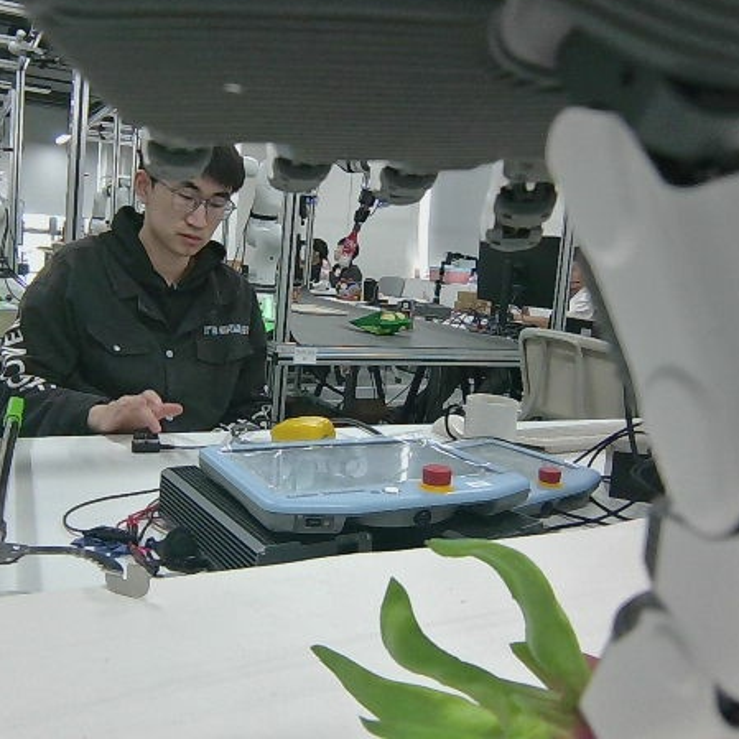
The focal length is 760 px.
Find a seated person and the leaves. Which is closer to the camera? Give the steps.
Seated person: at (148, 328), depth ≈ 148.7 cm
Leaves: at (461, 672), depth ≈ 24.6 cm
Compare the depths: 24.6 < 148.7
Closer: leaves
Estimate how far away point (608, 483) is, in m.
1.134
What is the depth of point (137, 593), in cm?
50.1
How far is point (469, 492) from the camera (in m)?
0.738
